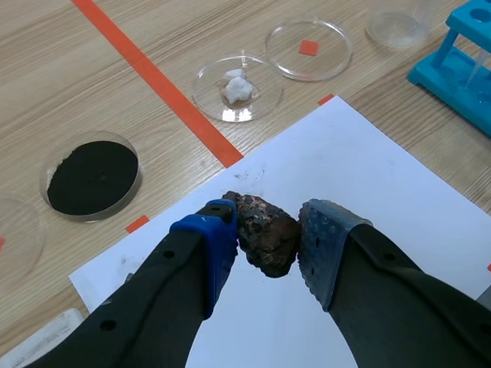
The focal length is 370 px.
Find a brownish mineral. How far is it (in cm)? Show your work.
Position in the image: (267, 231)
Opposite edges: (243, 250), (276, 206)
Size in the image = √((276 − 243)² + (250 − 206)²) = 55 px
True size ≈ 1.9 cm
Depth = focal length × true size ÷ size in the image = 370 × 1.9 ÷ 55 = 12.8 cm
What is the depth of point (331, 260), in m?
0.108
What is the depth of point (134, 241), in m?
0.301
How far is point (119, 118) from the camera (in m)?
0.361
